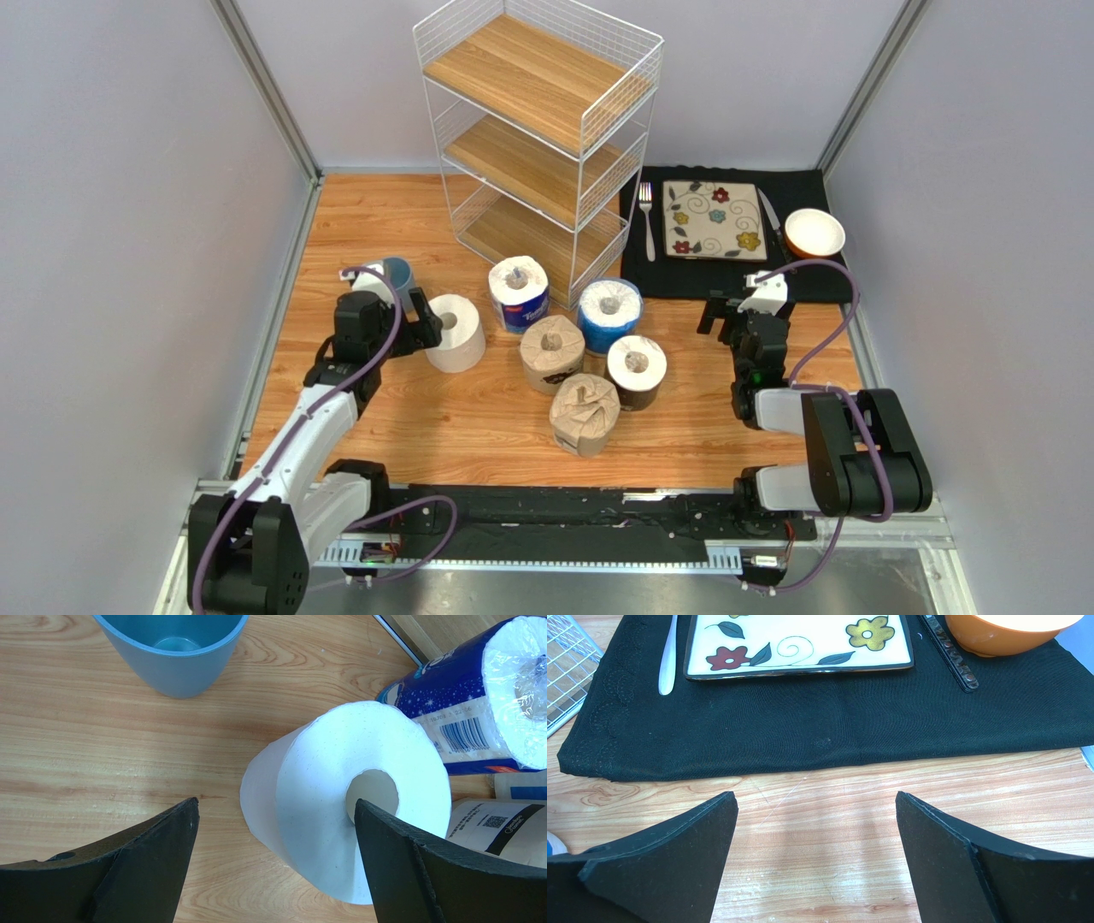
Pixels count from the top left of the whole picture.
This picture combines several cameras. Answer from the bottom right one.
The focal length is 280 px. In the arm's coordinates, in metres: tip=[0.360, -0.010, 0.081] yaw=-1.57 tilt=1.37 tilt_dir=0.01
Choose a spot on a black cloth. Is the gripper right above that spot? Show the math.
Black cloth: at (836, 736)
Going straight down, the gripper lands at: (817, 833)
Offset right in the picture ~ 0.015 m
Offset up in the picture ~ 0.076 m
Picture right, in the arm's axes = (cos(yaw), sin(yaw)) = (cos(-1.57), sin(-1.57)) = (0.001, -1.000)
Picture up, in the arm's axes = (-sin(yaw), cos(yaw)) = (1.000, 0.001)
Move = offset right * picture right + offset up * picture up = 0.015 * (0.001, -1.000) + 0.076 * (1.000, 0.001) = (0.076, -0.015) m
Goal = tip + move = (0.360, -0.010) + (0.076, -0.015) = (0.436, -0.025) m
Length of the move = sqrt(0.076**2 + (-0.015)**2) = 0.077 m
Lined up (within 0.02 m)? 0.077 >= 0.02, so no
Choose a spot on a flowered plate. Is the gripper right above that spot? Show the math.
Flowered plate: at (797, 644)
Going straight down, the gripper lands at: (817, 833)
Offset right in the picture ~ -0.020 m
Offset up in the picture ~ 0.182 m
Picture right, in the arm's axes = (cos(yaw), sin(yaw)) = (cos(-1.57), sin(-1.57)) = (0.001, -1.000)
Picture up, in the arm's axes = (-sin(yaw), cos(yaw)) = (1.000, 0.001)
Move = offset right * picture right + offset up * picture up = -0.020 * (0.001, -1.000) + 0.182 * (1.000, 0.001) = (0.182, 0.020) m
Goal = tip + move = (0.360, -0.010) + (0.182, 0.020) = (0.542, 0.010) m
Length of the move = sqrt(0.182**2 + 0.020**2) = 0.183 m
Lined up (within 0.02 m)? 0.183 >= 0.02, so no
